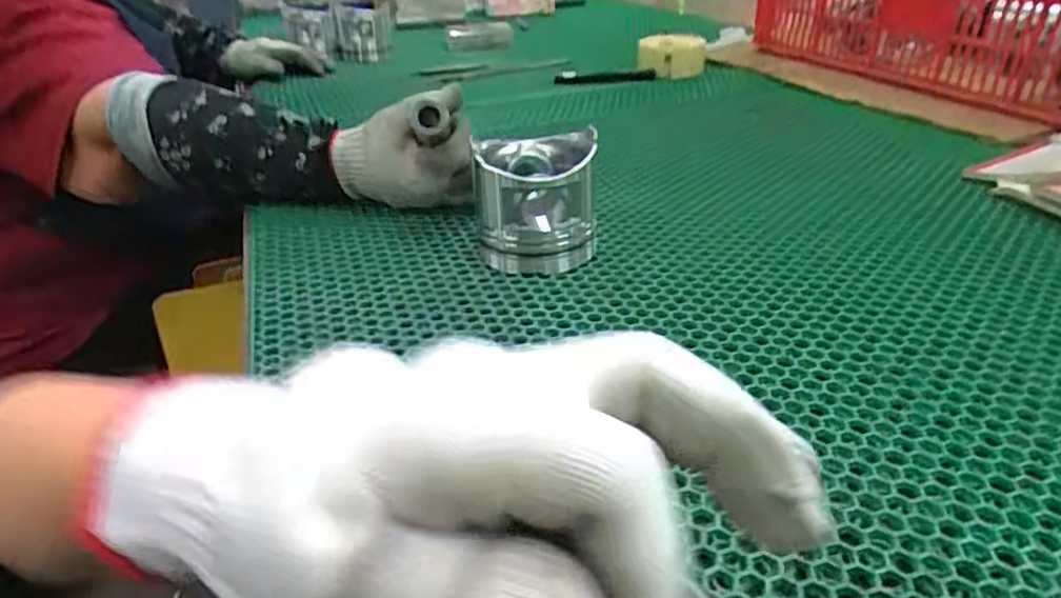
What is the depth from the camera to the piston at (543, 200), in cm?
51.0
